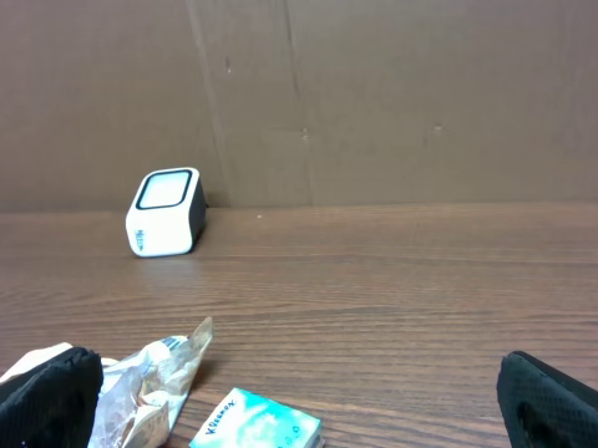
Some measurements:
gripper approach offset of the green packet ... 11.4 centimetres
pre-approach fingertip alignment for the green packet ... Left by 3.7 centimetres and down by 15.9 centimetres
